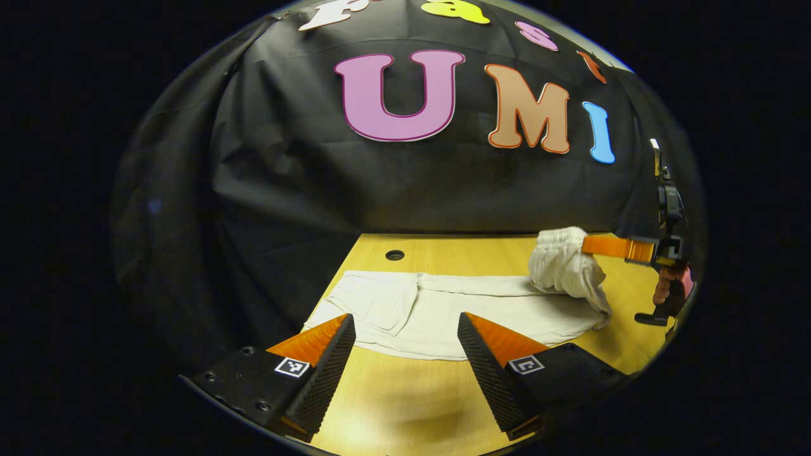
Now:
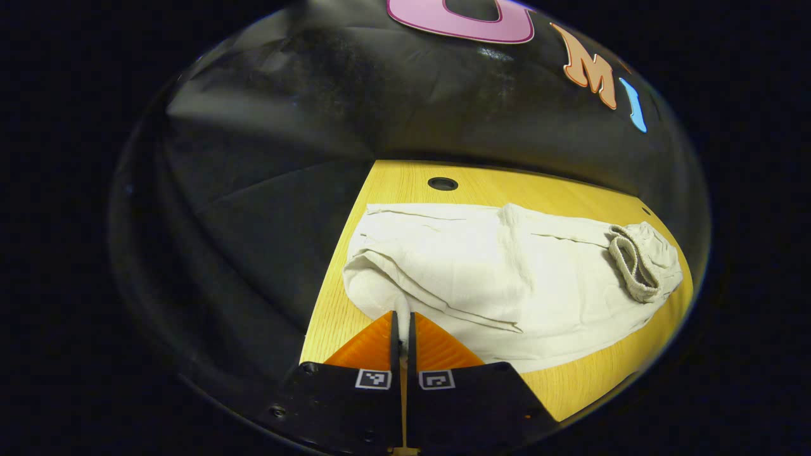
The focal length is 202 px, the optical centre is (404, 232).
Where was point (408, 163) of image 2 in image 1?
[381, 237]
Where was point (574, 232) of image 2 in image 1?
[466, 288]
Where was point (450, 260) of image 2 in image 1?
[369, 300]
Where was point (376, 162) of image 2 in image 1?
[361, 236]
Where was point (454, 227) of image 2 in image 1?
[382, 284]
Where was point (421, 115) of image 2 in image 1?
[383, 205]
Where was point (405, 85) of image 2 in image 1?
[369, 186]
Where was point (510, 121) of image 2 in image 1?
[448, 201]
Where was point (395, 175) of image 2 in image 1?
[368, 248]
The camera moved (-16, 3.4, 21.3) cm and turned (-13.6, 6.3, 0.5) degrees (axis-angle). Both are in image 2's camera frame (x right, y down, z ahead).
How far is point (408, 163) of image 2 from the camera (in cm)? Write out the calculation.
In image 1: (381, 237)
Lens distortion: too large to triangulate
Depth ~ 43.9 cm
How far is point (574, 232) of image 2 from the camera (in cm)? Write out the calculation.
In image 1: (466, 288)
Lens distortion: too large to triangulate
Depth ~ 21.9 cm
